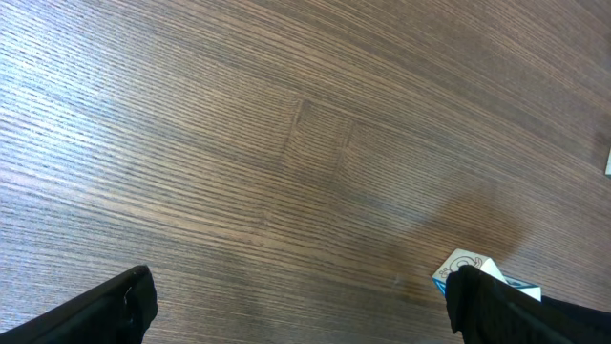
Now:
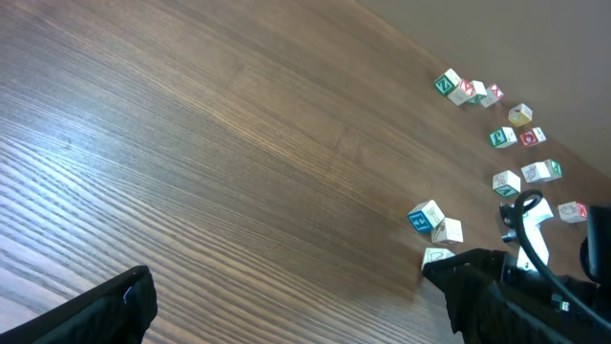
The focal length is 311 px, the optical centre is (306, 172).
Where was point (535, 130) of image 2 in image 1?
out of view
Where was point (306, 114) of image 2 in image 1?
[195, 88]
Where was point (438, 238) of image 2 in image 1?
hidden
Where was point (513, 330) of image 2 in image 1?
on the gripper
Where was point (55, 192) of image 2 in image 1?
out of view
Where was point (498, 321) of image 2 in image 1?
on the gripper
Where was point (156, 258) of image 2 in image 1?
out of view
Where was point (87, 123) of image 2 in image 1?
out of view
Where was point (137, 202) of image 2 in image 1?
out of view
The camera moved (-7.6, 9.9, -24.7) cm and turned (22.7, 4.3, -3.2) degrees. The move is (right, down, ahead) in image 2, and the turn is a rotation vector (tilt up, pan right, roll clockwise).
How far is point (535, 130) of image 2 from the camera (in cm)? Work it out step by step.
In image 1: out of view, so can't triangulate
Depth ≈ 60.7 cm
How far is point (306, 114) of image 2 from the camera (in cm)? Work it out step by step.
In image 1: (195, 88)
Lens distortion: small
Without the rotation = (195, 88) rotated by (-22.7, -4.3, 3.2) degrees = (173, 206)
Disparity in x = 173 - 306 = -133 px
Pixels from centre = 173 - 306 = -133 px
Depth = (focal length × move right - pixels from centre × move ahead) / disparity = (311 × (-7.6) - (-133) × (-24.7)) / (-133) = (-2363.6 - 3285.1) / (-133) = -5648.7 / (-133) = 42.5 cm
